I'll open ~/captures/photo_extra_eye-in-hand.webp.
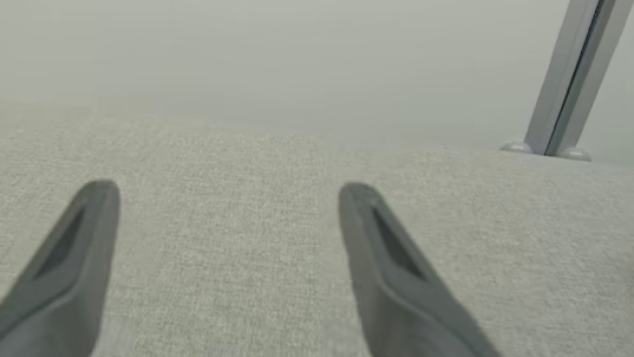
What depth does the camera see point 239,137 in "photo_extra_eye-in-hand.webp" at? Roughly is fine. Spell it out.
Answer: Four hundred eleven millimetres
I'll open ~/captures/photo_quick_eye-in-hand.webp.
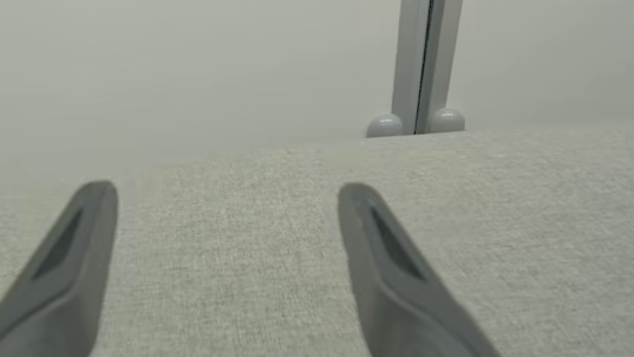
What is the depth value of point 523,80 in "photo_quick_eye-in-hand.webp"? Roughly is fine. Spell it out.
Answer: Six hundred sixty millimetres
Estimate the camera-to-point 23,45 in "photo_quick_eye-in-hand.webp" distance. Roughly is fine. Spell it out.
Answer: Five hundred thirty-three millimetres
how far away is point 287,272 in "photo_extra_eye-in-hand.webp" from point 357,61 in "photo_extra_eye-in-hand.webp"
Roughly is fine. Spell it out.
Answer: Four hundred sixty-six millimetres
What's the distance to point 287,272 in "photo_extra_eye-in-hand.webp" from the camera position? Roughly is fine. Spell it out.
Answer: Two hundred eighty-two millimetres
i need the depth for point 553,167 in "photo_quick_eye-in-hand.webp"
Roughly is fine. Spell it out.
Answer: Three hundred four millimetres
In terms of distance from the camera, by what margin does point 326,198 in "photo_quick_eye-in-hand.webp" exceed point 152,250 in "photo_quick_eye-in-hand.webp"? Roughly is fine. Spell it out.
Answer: Thirty-nine millimetres
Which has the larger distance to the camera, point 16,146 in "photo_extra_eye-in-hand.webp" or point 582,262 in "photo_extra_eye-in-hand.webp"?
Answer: Point 16,146 in "photo_extra_eye-in-hand.webp"
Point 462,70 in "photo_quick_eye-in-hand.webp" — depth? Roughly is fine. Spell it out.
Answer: Six hundred forty-one millimetres
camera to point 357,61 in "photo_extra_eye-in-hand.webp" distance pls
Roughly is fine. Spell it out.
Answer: Seven hundred five millimetres
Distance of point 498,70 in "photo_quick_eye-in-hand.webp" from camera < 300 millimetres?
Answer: No
